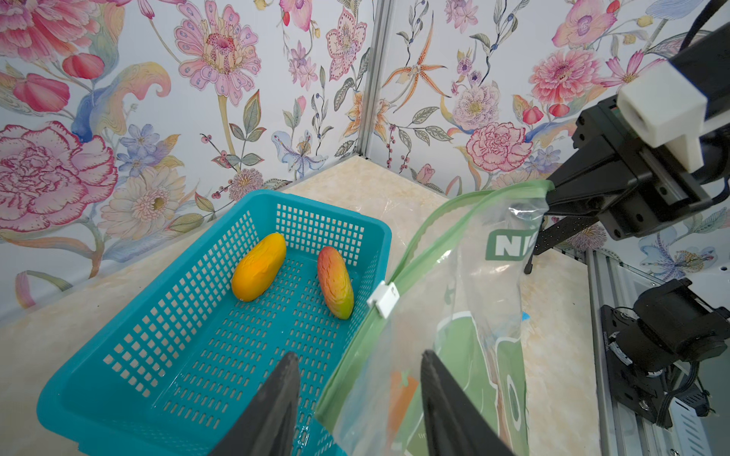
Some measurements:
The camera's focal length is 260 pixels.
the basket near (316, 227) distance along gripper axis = 35 centimetres
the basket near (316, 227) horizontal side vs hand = left
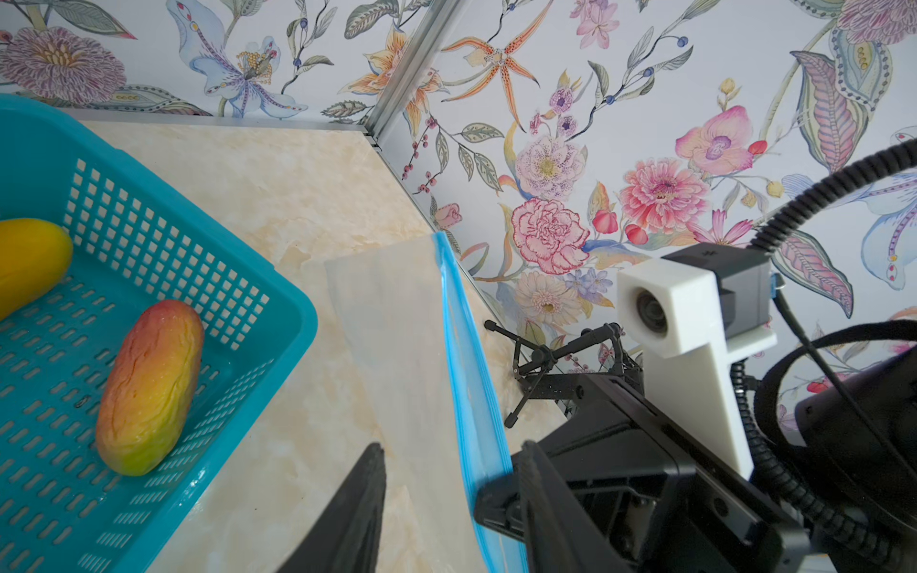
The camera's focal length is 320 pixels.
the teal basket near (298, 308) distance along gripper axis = 17 centimetres
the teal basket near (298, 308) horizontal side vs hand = left
